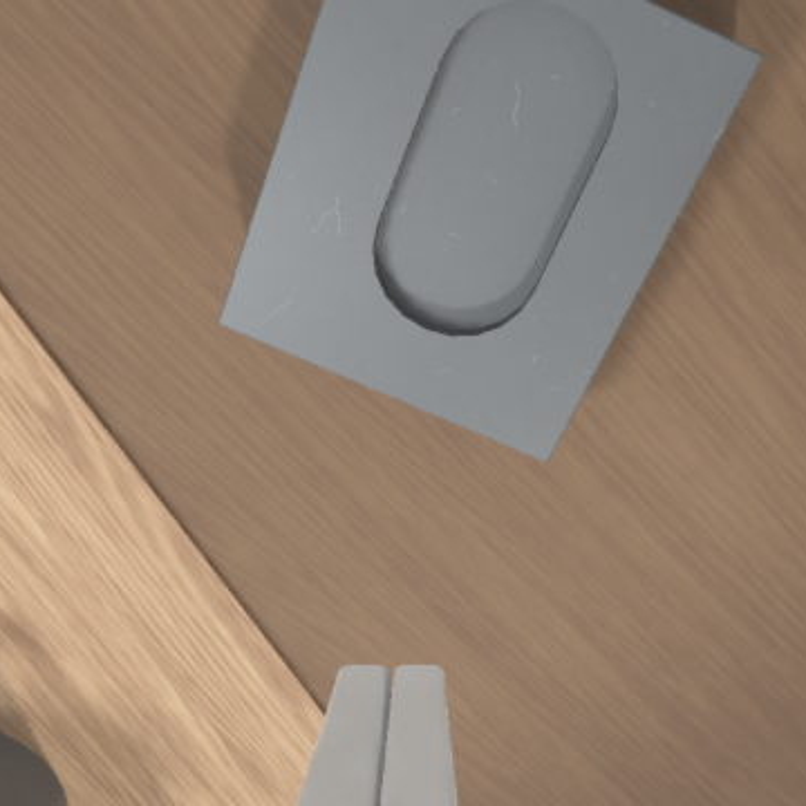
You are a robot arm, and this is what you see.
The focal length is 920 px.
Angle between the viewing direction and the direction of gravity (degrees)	26
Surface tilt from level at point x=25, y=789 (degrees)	90
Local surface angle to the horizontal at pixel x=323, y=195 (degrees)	0
